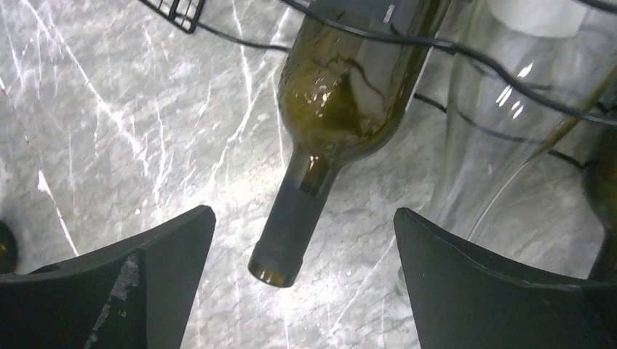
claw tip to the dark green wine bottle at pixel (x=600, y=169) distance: 186 mm.
